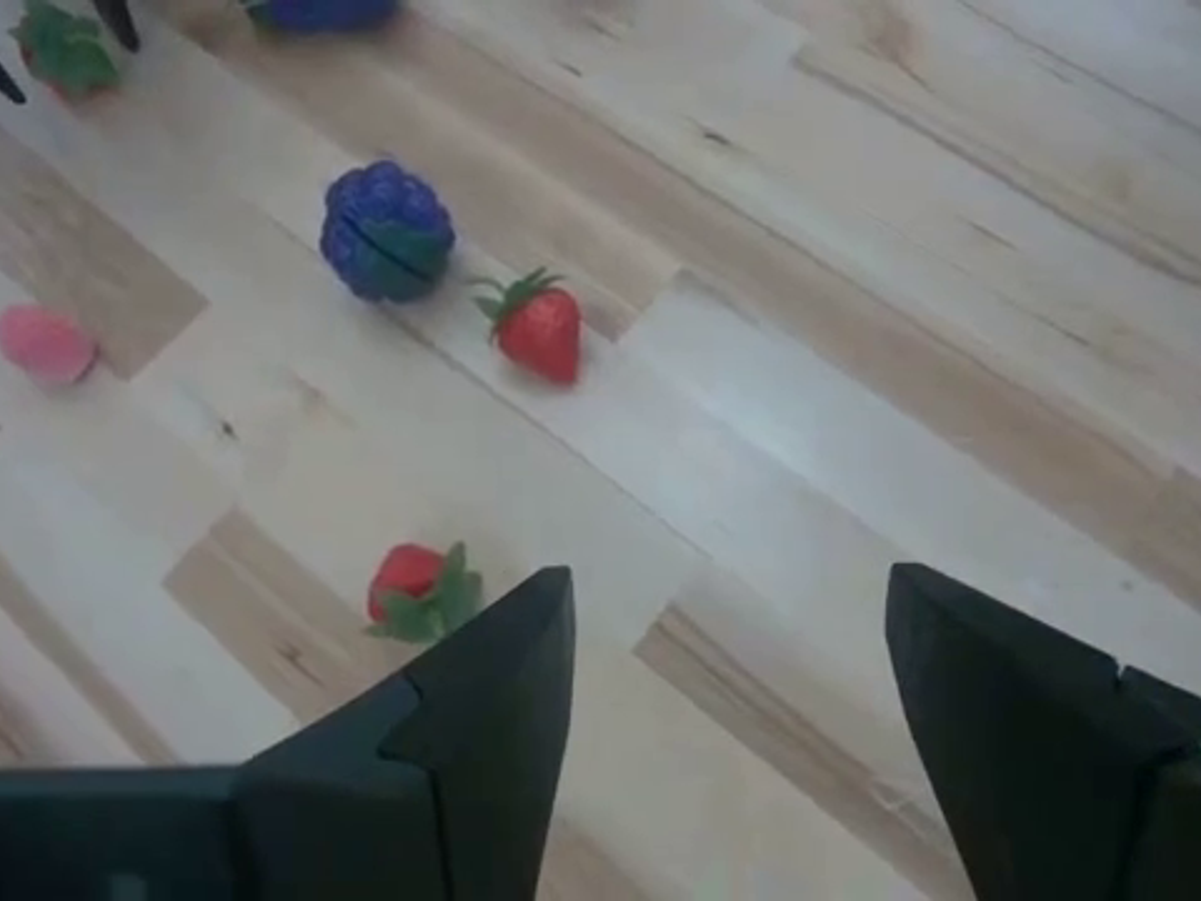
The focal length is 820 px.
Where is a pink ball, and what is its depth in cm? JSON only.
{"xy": [43, 341], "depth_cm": 31.1}
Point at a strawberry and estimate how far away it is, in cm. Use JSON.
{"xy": [534, 314], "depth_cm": 29.7}
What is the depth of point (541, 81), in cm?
37.1
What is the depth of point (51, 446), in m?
0.32
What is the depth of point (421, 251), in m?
0.30
